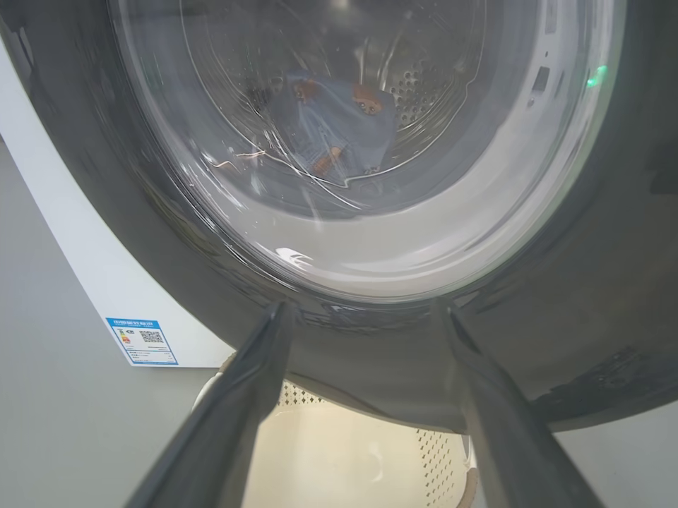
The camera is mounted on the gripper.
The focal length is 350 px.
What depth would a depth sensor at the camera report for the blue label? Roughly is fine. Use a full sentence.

The blue label lies at roughly 490 mm from the camera.

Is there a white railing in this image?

Nope.

